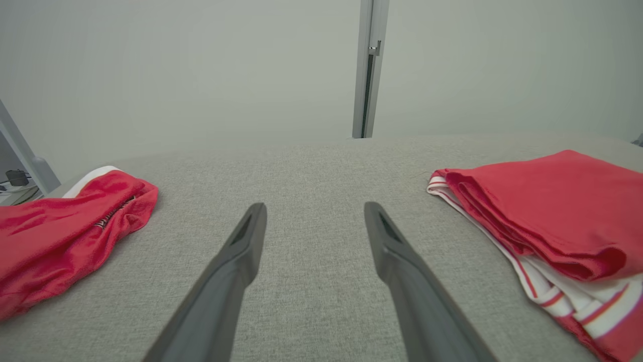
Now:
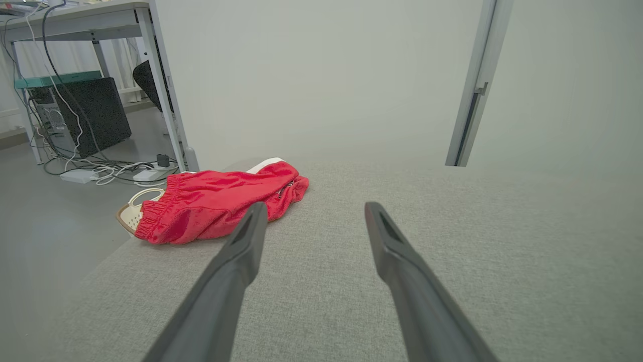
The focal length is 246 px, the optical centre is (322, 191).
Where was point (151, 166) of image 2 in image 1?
[2, 188]
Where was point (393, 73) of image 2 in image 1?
[279, 35]
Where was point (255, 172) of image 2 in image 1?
[74, 194]
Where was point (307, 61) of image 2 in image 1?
[168, 26]
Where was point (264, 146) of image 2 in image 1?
[140, 141]
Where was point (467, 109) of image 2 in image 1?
[366, 72]
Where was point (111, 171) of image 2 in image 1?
out of view
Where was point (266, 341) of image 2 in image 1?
out of view
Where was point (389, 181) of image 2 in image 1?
[275, 173]
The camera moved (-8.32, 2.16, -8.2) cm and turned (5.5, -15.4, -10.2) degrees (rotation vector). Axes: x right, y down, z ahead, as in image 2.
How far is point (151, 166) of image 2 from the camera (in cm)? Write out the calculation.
Same point in image 1: (2, 188)
Lens distortion: too large to triangulate
Estimated depth ~ 131.4 cm
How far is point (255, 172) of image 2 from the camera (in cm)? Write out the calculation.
Same point in image 1: (74, 194)
Lens distortion: too large to triangulate
Estimated depth ~ 40.2 cm
